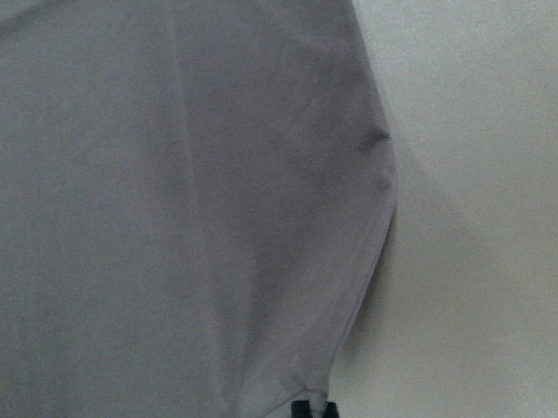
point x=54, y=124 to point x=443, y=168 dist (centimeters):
26.2
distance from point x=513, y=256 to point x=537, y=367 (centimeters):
5.8
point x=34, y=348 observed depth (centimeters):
28.6
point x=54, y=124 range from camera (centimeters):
28.8
